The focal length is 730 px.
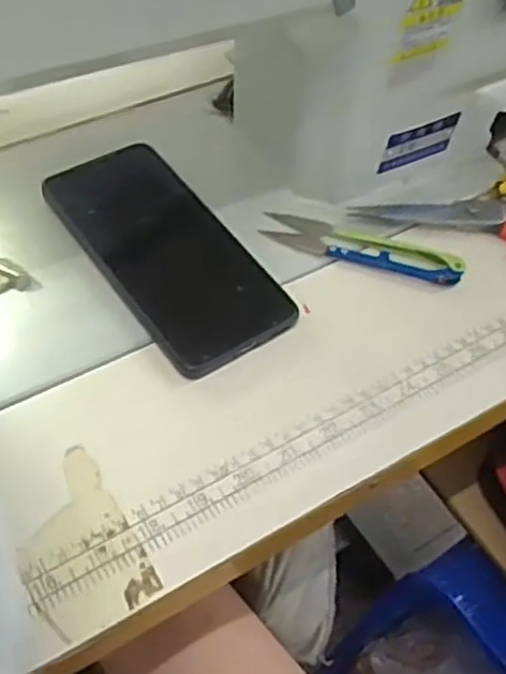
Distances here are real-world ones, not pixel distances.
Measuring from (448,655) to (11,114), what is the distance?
634 millimetres

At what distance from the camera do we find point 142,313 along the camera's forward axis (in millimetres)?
387

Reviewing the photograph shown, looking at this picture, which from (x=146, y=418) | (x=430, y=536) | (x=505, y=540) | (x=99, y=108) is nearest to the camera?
(x=146, y=418)

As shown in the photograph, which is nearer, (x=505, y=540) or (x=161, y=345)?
(x=161, y=345)

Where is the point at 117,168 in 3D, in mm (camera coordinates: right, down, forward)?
(-79, -98, 426)

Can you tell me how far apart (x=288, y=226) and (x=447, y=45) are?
0.128 m

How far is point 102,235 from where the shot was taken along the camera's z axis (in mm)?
404

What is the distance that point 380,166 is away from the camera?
45.6cm

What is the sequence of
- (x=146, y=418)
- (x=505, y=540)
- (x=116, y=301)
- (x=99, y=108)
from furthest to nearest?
(x=505, y=540), (x=99, y=108), (x=116, y=301), (x=146, y=418)

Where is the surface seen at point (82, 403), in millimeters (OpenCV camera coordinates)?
(-87, 34, 367)

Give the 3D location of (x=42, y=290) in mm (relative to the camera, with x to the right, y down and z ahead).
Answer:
(-117, -26, 402)

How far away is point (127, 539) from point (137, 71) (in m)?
0.320

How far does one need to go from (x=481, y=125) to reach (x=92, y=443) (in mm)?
318

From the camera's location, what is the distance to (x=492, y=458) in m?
0.614

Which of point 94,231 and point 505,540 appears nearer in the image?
point 94,231

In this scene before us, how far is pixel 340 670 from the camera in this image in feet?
2.572

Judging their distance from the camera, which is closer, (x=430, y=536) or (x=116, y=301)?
(x=116, y=301)

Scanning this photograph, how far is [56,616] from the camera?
300mm

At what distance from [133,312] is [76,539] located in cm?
12.6

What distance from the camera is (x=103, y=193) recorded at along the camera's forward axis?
413mm

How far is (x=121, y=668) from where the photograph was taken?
1.559 ft

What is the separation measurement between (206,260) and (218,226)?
0.028 meters

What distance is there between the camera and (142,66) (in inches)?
19.50
